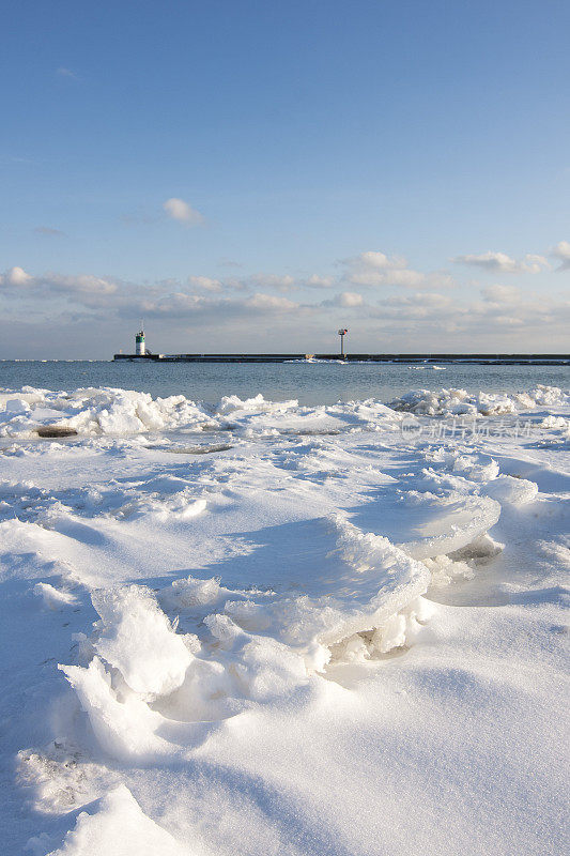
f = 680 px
1. What's the depth to the ice chunk at column 140, row 640 (m)? Just the number.
2.81
